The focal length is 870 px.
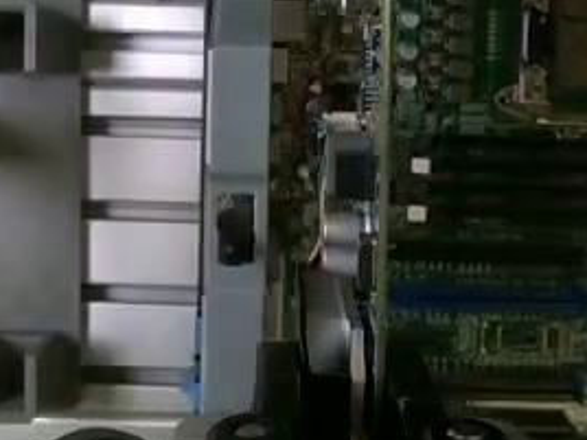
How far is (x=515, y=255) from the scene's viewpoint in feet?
1.272

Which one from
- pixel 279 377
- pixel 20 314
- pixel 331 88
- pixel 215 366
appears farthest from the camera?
pixel 20 314

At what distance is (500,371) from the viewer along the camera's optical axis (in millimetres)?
396

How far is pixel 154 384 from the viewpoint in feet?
1.356

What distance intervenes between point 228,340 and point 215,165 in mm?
48

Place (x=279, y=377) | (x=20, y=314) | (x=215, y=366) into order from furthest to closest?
(x=20, y=314), (x=215, y=366), (x=279, y=377)

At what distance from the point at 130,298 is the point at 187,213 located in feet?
0.160

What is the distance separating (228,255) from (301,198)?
150 millimetres

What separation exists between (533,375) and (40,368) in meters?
0.218

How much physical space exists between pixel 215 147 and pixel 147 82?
0.179 meters

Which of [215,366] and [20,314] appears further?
[20,314]

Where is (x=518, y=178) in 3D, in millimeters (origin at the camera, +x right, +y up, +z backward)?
(99, 19, -382)

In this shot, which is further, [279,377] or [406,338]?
[406,338]

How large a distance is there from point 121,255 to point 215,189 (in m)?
0.185

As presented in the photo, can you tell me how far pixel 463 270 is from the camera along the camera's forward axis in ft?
1.275

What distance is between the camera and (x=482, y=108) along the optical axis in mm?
379

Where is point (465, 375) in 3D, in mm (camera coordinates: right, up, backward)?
(77, -69, -396)

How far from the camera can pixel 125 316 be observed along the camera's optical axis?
0.410 metres

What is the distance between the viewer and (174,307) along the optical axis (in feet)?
1.342

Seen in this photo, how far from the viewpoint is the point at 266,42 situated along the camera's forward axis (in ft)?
0.748

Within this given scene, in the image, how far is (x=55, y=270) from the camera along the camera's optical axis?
0.402m

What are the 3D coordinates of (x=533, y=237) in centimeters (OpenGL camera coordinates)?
(10.6, -0.7, -38.7)

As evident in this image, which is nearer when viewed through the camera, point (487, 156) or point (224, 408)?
point (224, 408)
